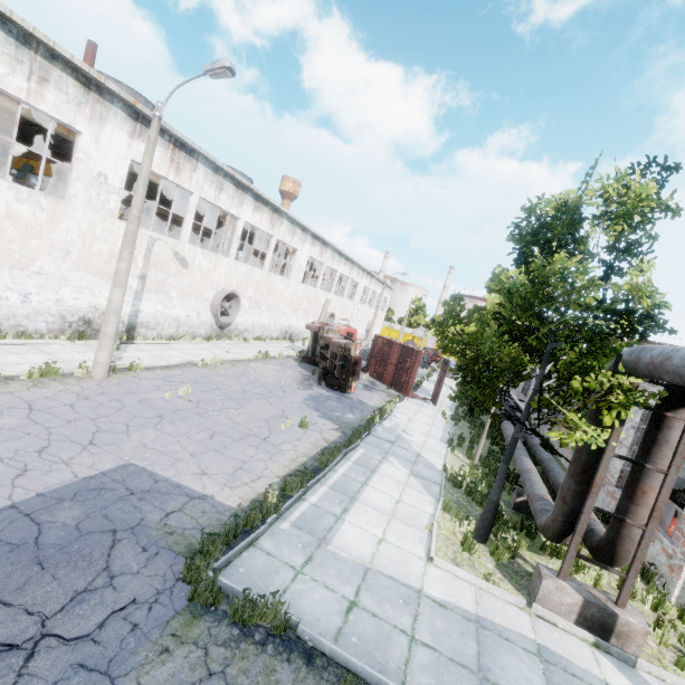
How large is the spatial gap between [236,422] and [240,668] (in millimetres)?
7590

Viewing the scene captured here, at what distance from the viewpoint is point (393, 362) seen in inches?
981

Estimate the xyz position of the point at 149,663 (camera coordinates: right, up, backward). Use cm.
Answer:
(-223, -370, -414)

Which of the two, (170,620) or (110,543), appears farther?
(110,543)

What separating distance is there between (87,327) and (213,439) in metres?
10.0

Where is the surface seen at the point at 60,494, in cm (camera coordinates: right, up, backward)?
(-497, -268, -630)

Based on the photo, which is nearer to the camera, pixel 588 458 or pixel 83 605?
pixel 83 605

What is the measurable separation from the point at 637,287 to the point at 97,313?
18.9 metres

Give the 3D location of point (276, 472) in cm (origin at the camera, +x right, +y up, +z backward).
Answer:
(-170, -333, -920)

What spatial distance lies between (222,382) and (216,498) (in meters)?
8.34

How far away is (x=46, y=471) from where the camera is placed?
6.78 m

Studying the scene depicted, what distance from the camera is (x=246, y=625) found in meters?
4.93

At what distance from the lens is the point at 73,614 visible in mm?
4423

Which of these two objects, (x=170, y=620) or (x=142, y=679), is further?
(x=170, y=620)

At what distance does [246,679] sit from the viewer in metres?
4.27

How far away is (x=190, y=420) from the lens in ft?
35.1

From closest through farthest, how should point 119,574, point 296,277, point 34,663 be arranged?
point 34,663 < point 119,574 < point 296,277

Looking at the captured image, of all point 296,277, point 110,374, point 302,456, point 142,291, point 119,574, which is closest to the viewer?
point 119,574

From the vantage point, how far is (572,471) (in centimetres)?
748

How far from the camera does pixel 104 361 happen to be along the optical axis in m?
11.7

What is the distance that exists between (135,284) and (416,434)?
14903 mm

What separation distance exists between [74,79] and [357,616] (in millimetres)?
17961

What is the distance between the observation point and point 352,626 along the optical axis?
540 centimetres
